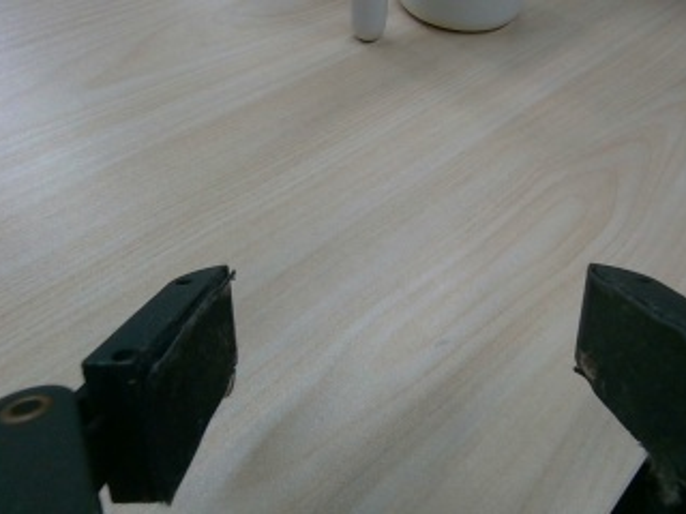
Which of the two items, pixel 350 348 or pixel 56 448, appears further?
pixel 350 348

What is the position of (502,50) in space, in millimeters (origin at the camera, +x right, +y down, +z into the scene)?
(83, -108, 237)

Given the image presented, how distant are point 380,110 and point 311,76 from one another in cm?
3.9

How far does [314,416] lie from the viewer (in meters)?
0.12

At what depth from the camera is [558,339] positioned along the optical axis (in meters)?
0.14

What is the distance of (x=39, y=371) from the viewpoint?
0.429ft

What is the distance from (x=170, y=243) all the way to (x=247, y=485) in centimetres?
8.2

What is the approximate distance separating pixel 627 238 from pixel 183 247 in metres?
0.16

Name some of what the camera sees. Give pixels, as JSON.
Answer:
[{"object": "cup", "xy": [461, 11]}, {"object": "holder", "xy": [369, 20]}]

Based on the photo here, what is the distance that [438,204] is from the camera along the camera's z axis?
171 millimetres

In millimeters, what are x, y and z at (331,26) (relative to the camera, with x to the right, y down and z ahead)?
(-6, -122, 246)

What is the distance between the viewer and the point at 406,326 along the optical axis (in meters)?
0.14

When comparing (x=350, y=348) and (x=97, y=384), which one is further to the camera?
(x=350, y=348)

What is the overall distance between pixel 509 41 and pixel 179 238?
19.9 centimetres

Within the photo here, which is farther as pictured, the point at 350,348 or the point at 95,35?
the point at 95,35

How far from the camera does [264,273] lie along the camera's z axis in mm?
152

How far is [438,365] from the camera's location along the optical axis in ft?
0.44

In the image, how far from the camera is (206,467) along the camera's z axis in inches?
4.59
